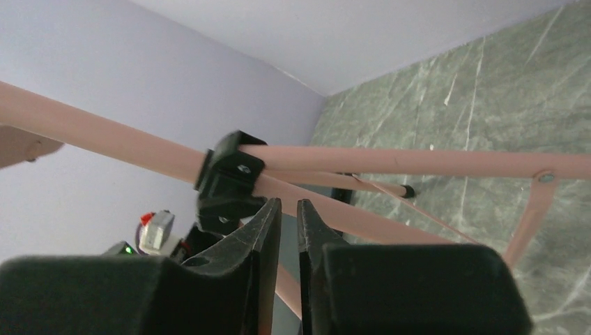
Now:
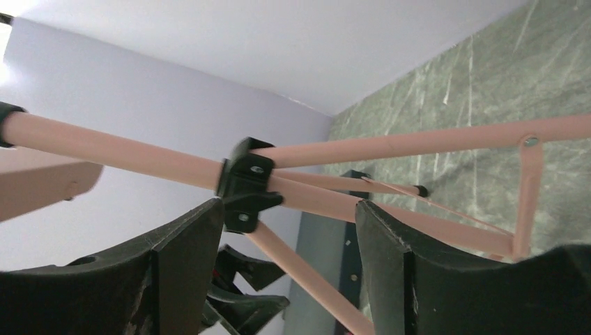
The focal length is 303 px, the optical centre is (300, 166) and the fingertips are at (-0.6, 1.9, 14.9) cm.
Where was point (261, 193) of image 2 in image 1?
[245, 198]
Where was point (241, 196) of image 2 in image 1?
[224, 200]
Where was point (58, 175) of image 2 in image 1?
[19, 135]
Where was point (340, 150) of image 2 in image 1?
[341, 159]
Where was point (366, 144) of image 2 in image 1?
[370, 156]
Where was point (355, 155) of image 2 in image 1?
[356, 166]
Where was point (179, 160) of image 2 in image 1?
[158, 147]
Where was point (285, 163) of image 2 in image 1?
[276, 166]
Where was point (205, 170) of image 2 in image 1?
[185, 161]
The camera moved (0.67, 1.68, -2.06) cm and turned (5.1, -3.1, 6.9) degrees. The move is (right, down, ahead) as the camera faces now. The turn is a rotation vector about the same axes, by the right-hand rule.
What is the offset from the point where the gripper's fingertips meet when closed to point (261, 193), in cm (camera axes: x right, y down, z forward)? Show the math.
Match in image 1: (245, 198)
Lens distortion: small
With the camera's turn undone = (245, 198) rotated by (-5.1, 3.1, -6.9) degrees = (267, 231)
Shift in y = 231 − 193 = 38 px
Pixels from centre = 231 − 166 = 65 px
Depth = (focal length × move down − pixels from centre × move ahead) / shift = (303 × 1.68 − 65 × (-2.06)) / 38 = (509.04 − (-133.9)) / 38 = 642.94 / 38 = 16.9 cm
Right of the camera = (x − centre x) × depth / focal length = (261 − 300) × 16.9 / 303 = -2.2 cm
Down from the camera = (y − centre y) × depth / focal length = (193 − 166) × 16.9 / 303 = 1.5 cm
Offset = (right, down, depth) − fingertips = (-2.2, 1.5, 16.9) − (-0.6, 1.9, 14.9) = (-1.6, -0.4, 2.0) cm
Between the fingers? no
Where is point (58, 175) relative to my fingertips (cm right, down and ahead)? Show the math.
Match in image 1: (19, 135)
Lens distortion: small
With the camera's turn undone = (19, 135) rotated by (-5.1, 3.1, -6.9) degrees = (48, 194)
Shift in y = 194 − 175 = 19 px
Pixels from centre = 194 − 166 = 28 px
Depth = (focal length × move down − pixels from centre × move ahead) / shift = (303 × 1.68 − 28 × (-2.06)) / 19 = (509.04 − (-57.68)) / 19 = 566.72 / 19 = 29.8 cm
Right of the camera ≈ -24.1 cm
Down from the camera ≈ 0.9 cm
Offset = (right, down, depth) − fingertips = (-24.1, 0.9, 29.8) − (-0.6, 1.9, 14.9) = (-23.5, -1.0, 14.9) cm
Between the fingers? no
